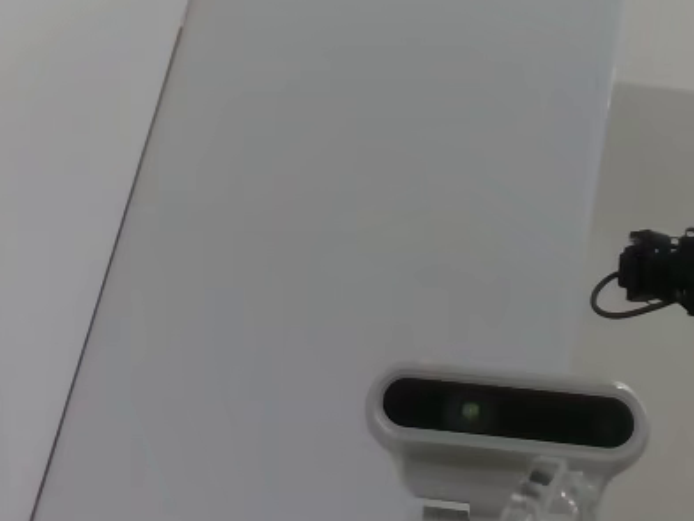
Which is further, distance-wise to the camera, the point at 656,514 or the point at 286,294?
the point at 656,514

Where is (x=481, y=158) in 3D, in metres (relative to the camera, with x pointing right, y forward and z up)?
(0.116, 0.927, 0.088)

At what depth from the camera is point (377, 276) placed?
0.892 meters

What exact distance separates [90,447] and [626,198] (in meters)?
1.235

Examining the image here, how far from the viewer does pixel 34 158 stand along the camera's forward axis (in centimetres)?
76.5

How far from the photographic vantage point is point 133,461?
846 millimetres

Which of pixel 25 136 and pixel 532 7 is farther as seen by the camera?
pixel 532 7

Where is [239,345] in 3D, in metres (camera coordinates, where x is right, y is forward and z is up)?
(-0.088, 0.876, -0.069)

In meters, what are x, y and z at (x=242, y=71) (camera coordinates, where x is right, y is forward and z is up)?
(-0.093, 0.966, 0.170)

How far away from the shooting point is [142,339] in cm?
88.1

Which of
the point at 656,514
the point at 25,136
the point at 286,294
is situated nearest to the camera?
the point at 25,136

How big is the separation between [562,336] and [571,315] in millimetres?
20

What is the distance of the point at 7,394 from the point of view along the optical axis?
0.772m

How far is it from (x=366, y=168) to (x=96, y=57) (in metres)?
0.243

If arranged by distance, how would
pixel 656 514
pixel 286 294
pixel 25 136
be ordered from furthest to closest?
pixel 656 514
pixel 286 294
pixel 25 136

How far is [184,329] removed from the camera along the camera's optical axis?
0.884m

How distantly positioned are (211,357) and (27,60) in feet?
0.907

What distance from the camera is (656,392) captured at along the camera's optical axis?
174.2cm

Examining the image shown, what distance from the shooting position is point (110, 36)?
2.800 ft

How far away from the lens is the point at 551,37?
0.967 metres

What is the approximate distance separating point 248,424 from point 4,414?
0.186 metres

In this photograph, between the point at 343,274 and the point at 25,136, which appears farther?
the point at 343,274

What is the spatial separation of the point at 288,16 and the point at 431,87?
149 mm
